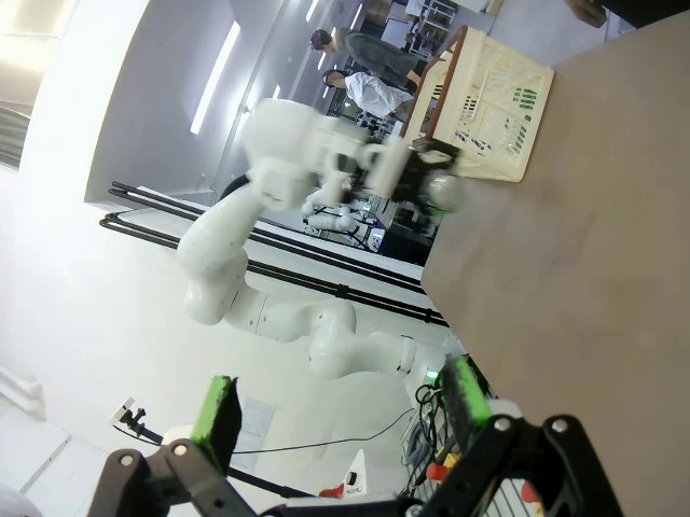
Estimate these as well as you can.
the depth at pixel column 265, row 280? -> The camera is 1.73 meters from pixel column 265, row 280.
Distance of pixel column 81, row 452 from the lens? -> About 2.00 meters from the camera.
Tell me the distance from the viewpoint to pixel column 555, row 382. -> About 0.42 meters from the camera.
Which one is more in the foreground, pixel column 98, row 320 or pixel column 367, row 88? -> Going with pixel column 98, row 320.
